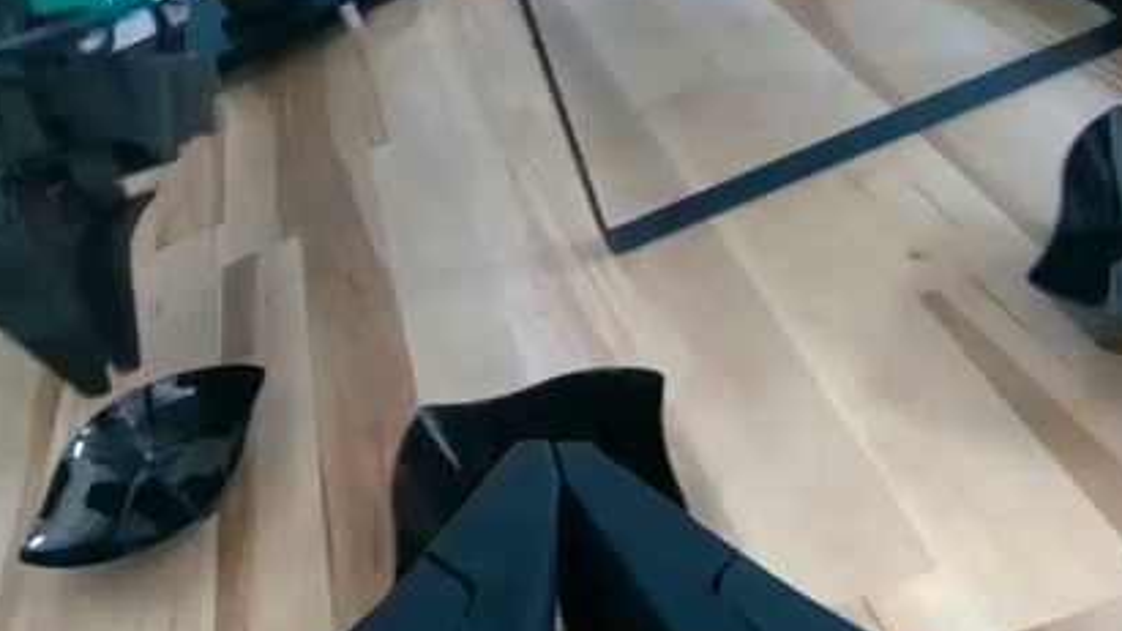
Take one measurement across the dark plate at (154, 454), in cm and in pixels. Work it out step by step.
Real span ≈ 9.0 cm
Edge pixels: (36, 522), (251, 415)
Apparent span = sqrt((251 - 36)^2 + (522 - 415)^2) = 240 px
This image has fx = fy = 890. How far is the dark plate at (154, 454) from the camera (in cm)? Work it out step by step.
Distance = focal length * real span / apparent span = 890 * 9.0 / 240 = 33.4 cm
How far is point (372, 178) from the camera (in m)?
0.46
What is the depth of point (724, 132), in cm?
38.8
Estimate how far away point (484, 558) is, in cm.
7.4
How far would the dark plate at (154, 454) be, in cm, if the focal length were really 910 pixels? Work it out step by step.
Distance = focal length * real span / apparent span = 910 * 9.0 / 240 = 34.1 cm
